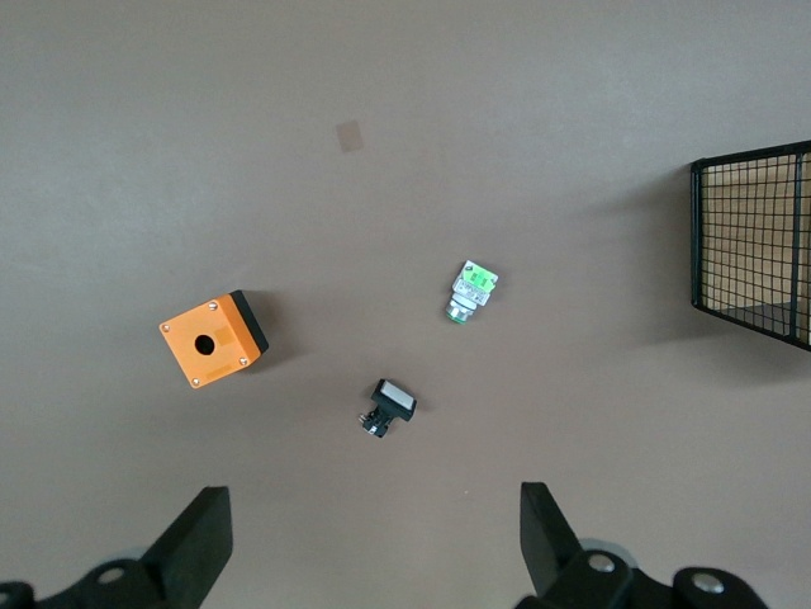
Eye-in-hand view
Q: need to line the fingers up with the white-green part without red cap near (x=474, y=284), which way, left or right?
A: Right, as far as I can tell.
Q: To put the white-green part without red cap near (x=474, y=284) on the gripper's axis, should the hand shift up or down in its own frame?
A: Shift up.
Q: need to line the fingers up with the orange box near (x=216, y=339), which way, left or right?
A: Left, as far as I can tell.
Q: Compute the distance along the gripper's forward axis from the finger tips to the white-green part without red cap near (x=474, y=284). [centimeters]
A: Approximately 36.0 centimeters.
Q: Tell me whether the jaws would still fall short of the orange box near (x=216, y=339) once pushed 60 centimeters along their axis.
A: No
